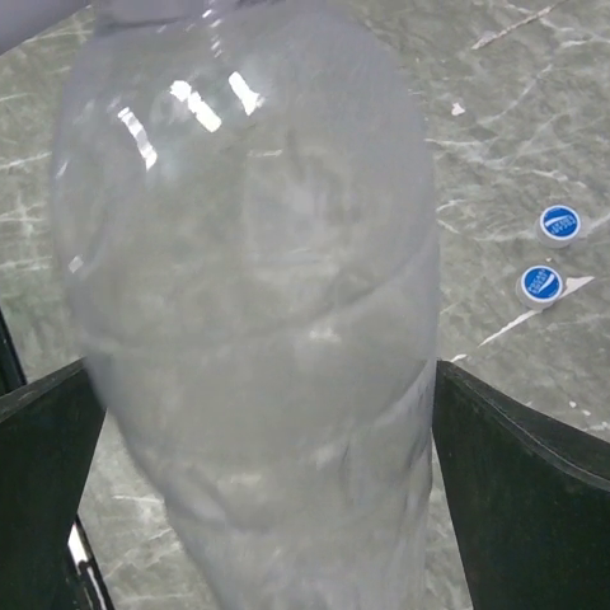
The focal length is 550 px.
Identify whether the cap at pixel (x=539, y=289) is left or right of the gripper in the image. right
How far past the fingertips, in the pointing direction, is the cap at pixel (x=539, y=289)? ~18.8 cm
